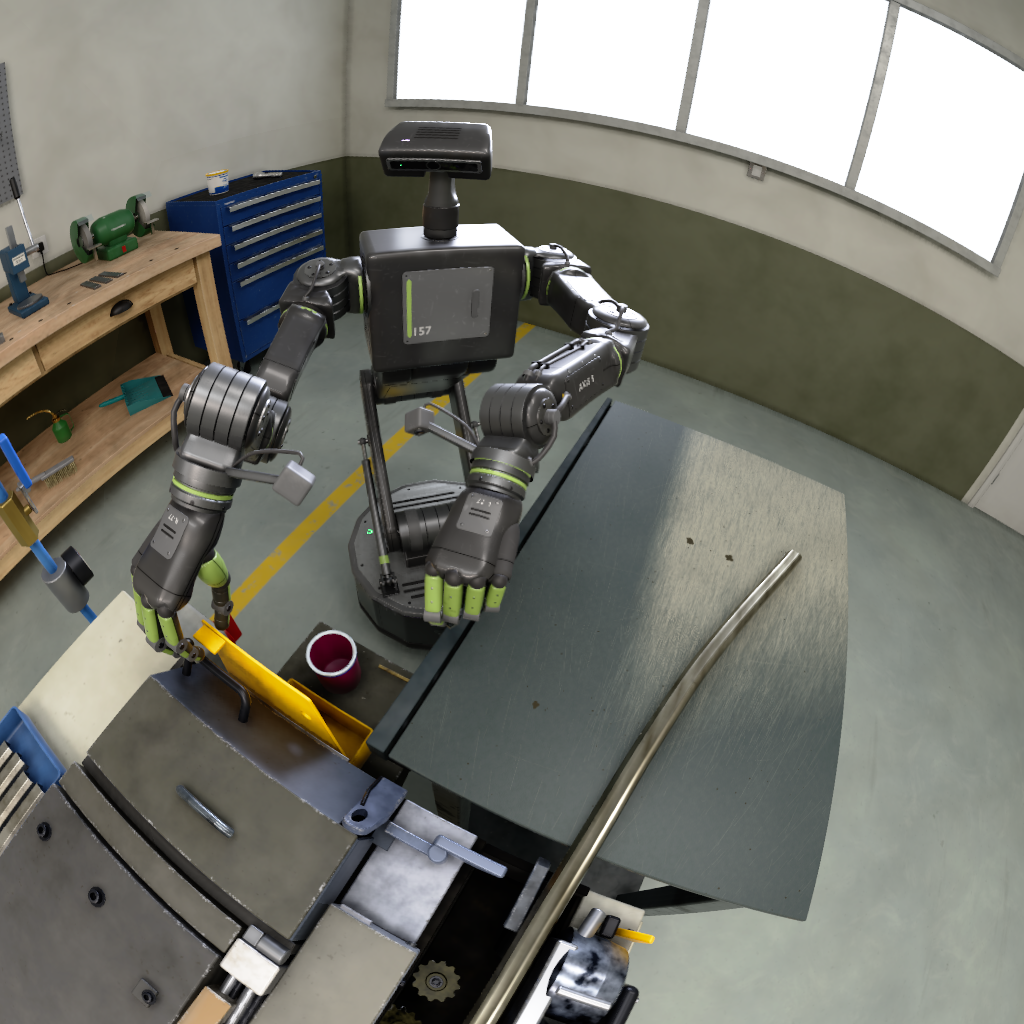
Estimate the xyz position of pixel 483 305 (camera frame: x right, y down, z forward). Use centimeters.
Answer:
(-5.2, -37.6, 89.5)

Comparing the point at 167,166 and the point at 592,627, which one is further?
the point at 167,166

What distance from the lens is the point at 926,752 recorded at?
50.85 inches

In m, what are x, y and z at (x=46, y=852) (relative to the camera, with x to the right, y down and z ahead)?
(-0.435, 0.318, 0.267)

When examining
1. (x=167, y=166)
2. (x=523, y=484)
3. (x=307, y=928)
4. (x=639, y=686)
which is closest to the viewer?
(x=307, y=928)

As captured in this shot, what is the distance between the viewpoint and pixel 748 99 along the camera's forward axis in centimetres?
168.8

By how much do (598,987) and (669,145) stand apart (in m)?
2.877

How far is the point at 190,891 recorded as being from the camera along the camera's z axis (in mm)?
295

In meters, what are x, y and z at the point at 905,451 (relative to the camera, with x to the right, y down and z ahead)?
(2.271, -0.349, 2.384)

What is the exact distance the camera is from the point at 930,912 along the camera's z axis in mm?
888

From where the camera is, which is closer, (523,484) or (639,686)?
(523,484)

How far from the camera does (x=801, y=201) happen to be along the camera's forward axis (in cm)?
190.8

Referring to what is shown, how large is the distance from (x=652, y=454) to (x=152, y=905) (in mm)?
874

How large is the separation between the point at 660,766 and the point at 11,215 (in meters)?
2.689

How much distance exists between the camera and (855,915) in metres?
0.936

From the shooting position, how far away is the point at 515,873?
0.449 meters

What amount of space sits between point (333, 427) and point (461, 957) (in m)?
2.097

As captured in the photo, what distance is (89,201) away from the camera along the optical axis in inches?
56.99

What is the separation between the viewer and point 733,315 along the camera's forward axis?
8.045 feet

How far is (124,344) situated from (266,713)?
8.131 feet

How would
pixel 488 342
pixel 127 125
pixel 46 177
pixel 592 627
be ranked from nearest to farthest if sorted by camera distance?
pixel 592 627
pixel 488 342
pixel 46 177
pixel 127 125

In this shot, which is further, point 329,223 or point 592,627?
point 329,223

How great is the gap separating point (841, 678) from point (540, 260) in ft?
2.786
